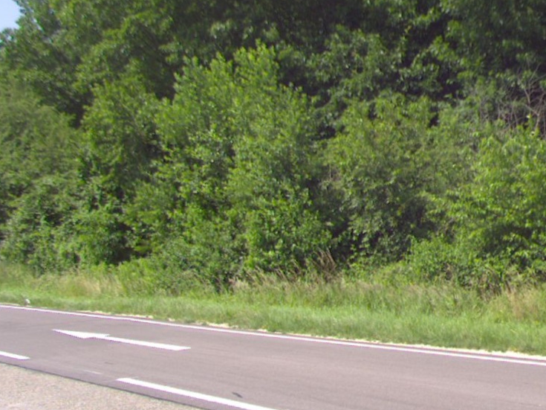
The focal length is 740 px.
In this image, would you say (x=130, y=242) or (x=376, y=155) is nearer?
(x=376, y=155)

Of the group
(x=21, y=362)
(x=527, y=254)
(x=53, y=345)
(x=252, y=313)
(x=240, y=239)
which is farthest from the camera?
(x=240, y=239)

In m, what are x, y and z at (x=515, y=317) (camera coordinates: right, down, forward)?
(4.31, 1.94, 12.66)

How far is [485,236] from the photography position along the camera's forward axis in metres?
16.0

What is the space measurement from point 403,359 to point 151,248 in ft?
56.9

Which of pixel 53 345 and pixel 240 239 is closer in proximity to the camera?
pixel 53 345

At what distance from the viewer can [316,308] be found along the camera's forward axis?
16.7 metres

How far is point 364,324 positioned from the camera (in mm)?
12721

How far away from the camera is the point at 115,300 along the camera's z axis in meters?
24.8

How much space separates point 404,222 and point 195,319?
6.65m

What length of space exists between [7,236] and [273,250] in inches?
921

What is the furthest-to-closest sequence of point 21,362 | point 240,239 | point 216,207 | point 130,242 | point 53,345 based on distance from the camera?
point 130,242, point 216,207, point 240,239, point 53,345, point 21,362

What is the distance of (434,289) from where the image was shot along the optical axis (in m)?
16.5

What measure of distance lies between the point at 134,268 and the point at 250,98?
27.4 feet

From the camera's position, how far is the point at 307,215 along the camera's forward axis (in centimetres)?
2032

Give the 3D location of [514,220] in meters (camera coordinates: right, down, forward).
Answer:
(5.18, 0.30, 15.38)

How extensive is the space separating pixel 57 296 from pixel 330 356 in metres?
20.4

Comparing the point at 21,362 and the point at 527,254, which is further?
the point at 527,254

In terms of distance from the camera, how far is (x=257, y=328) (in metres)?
14.9

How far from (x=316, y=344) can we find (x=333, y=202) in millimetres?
9860

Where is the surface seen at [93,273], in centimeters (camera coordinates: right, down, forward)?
(-612, 238, 2771)

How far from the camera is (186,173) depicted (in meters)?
24.8

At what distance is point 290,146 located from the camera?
822 inches
